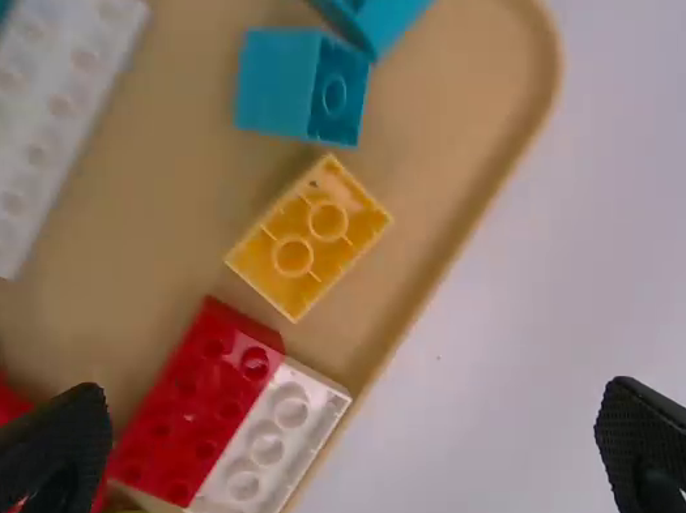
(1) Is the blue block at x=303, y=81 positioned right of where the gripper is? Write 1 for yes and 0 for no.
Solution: 0
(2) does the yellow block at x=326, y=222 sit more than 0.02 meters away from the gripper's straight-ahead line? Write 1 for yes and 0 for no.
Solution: 0
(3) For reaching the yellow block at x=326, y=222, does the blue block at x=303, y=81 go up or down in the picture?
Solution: down
